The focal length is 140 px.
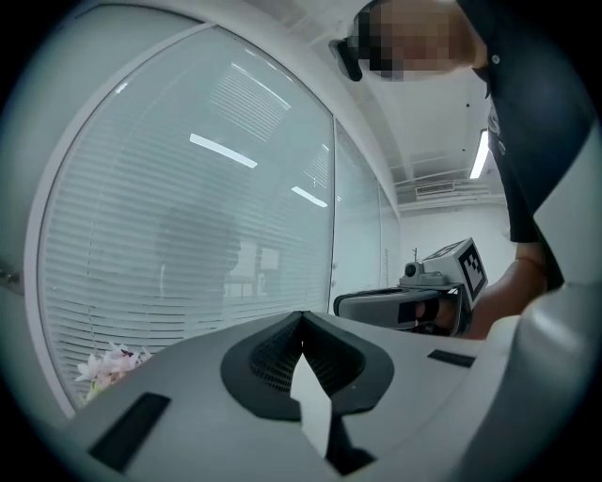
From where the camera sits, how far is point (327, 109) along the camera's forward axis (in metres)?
0.855

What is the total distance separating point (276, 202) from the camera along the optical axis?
0.516 m

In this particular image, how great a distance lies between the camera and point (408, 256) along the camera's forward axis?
2625mm

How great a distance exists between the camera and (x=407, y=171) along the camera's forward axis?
7.729ft

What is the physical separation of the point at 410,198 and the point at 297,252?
344.4cm

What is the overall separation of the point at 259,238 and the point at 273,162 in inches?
12.15

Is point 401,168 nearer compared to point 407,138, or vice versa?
point 407,138

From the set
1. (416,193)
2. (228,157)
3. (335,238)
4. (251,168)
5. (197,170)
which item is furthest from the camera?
(416,193)

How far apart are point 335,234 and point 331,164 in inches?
17.50

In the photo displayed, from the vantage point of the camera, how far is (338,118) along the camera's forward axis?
0.957 m

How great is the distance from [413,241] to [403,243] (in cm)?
21.3

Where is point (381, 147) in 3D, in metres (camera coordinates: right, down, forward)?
(1.444, -1.704, 2.112)

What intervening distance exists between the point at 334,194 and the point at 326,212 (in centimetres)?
14.7

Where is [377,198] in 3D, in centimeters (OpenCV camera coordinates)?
(87.9, -49.7, 150.1)

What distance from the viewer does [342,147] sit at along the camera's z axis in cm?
95.2

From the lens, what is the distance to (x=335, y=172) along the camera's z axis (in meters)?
0.827

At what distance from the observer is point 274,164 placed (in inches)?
20.25

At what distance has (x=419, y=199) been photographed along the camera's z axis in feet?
8.039

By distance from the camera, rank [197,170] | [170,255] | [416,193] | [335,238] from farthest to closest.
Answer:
[416,193] → [335,238] → [197,170] → [170,255]

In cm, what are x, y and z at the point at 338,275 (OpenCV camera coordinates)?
(20.4, 19.5, 77.4)

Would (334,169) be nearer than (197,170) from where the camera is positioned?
No

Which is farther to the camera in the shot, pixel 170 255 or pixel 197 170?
pixel 197 170

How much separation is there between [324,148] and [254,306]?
2.943ft
